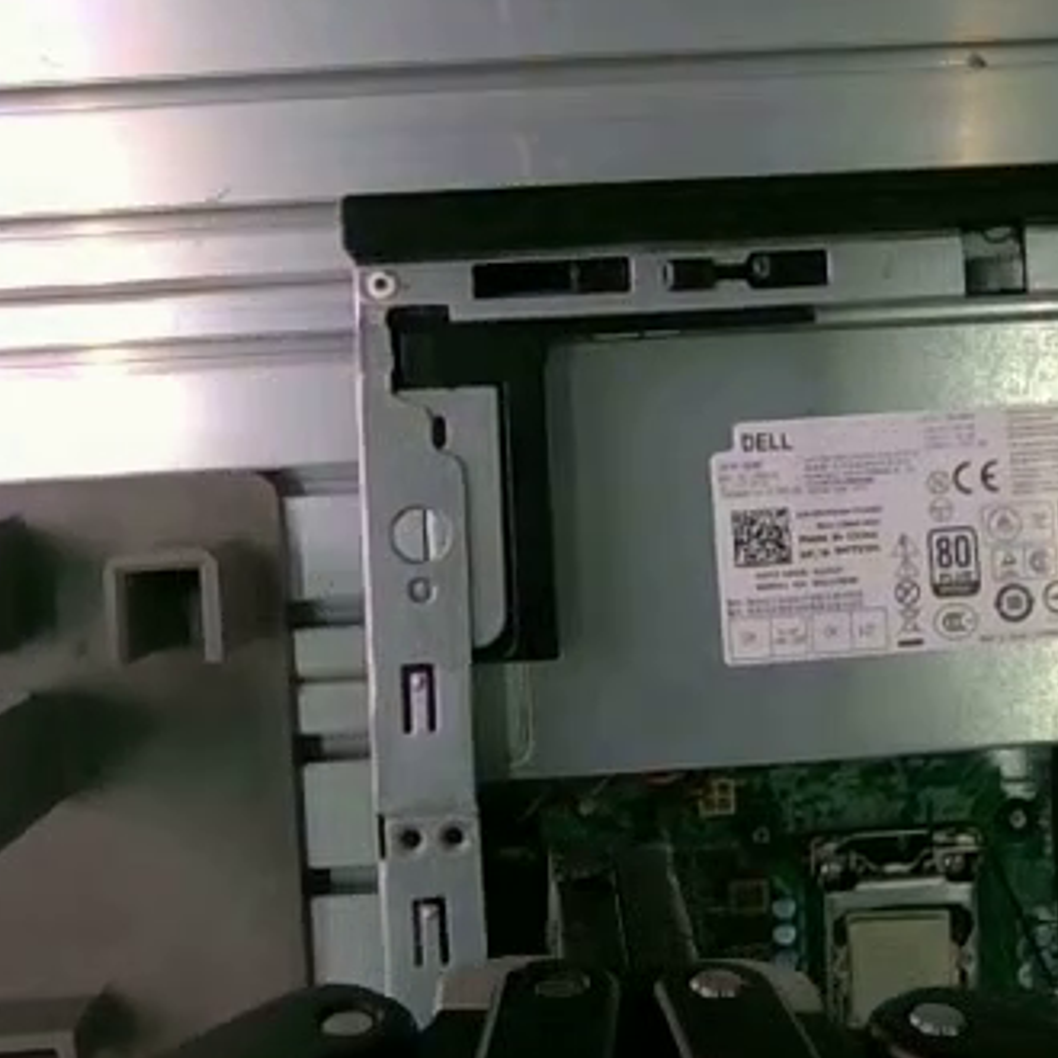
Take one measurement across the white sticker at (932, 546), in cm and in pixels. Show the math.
Actual size ≈ 4.1 cm
Edges: (923, 415), (939, 648)
Size in pixels = √((939 - 923)² + (648 - 415)²) = 234 px
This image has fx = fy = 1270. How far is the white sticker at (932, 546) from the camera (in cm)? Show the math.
Distance = focal length · actual size / size in pixels = 1270 · 4.1 / 234 = 22.3 cm
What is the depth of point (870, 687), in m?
0.222
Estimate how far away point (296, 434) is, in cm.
38.0
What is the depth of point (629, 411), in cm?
22.2
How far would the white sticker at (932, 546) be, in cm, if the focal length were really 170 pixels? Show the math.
Distance = focal length · actual size / size in pixels = 170 · 4.1 / 234 = 3.0 cm
